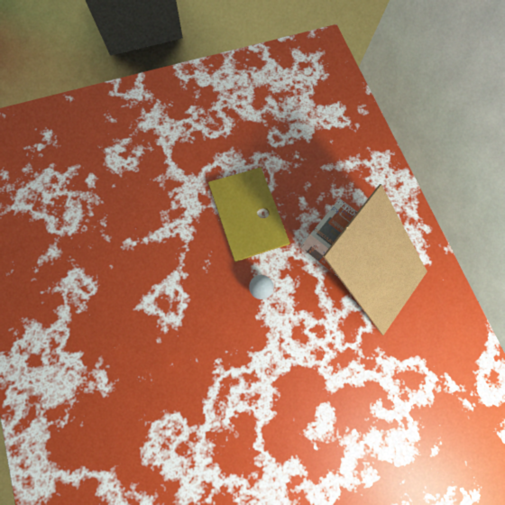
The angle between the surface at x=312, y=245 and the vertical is 0°.
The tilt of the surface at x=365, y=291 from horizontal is 37°.
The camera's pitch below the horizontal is 76°.
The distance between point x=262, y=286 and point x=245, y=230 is 4.6 inches.
